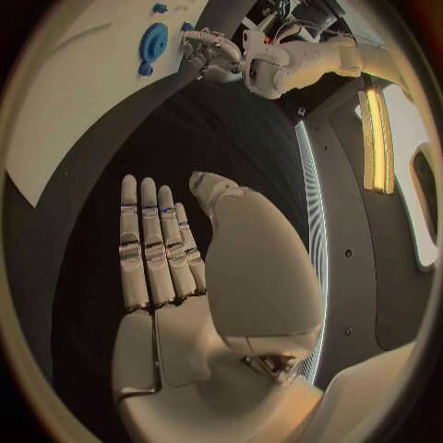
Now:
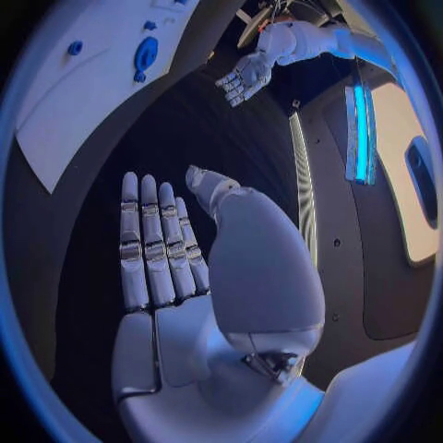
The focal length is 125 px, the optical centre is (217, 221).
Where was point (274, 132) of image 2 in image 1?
[281, 141]
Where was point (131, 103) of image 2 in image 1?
[135, 103]
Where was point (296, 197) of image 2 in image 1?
[305, 206]
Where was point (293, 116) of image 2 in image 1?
[299, 124]
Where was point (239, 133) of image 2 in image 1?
[247, 142]
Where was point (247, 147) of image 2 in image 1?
[256, 156]
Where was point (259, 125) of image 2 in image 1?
[267, 135]
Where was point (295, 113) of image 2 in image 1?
[301, 121]
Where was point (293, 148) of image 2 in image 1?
[300, 156]
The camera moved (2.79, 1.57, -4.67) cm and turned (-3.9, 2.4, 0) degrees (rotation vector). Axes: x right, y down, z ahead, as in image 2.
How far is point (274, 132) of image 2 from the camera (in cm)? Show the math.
Match in image 1: (281, 141)
Lens distortion: too large to triangulate
Depth by eye ≈ 144.3 cm
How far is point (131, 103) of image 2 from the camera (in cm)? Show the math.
Match in image 1: (135, 103)
Lens distortion: too large to triangulate
Depth by eye ≈ 21.8 cm
